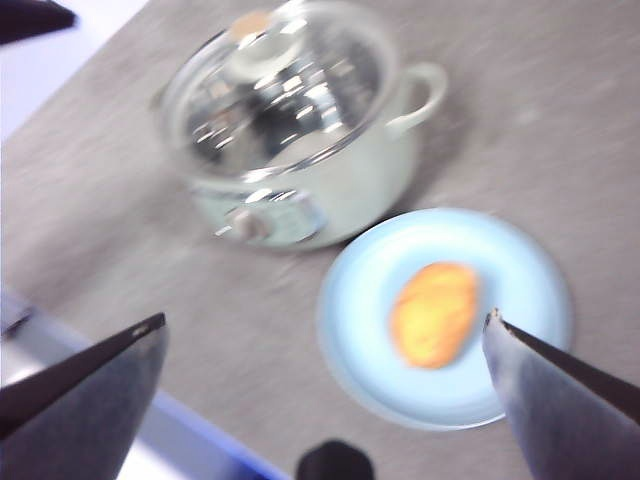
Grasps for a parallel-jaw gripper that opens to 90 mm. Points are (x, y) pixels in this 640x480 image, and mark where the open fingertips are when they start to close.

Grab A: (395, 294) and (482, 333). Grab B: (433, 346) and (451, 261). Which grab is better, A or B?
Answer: A

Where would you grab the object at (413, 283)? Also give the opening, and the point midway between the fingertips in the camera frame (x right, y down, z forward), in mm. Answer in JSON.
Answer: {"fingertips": [[394, 292], [479, 343]], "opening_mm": 81, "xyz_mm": [88, 65, 374]}

